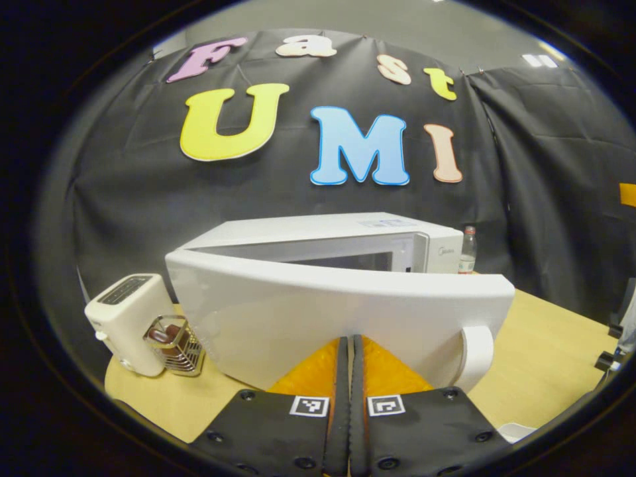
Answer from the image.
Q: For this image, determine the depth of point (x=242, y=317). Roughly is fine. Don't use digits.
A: eighteen centimetres
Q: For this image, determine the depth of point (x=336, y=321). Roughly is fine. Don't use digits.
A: fifteen centimetres
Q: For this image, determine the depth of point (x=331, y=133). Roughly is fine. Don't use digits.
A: sixty-one centimetres
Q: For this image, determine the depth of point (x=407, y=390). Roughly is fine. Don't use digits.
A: seven centimetres
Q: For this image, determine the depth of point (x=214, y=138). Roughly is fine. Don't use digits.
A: fifty-two centimetres
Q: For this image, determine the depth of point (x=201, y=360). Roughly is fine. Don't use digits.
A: thirty-two centimetres
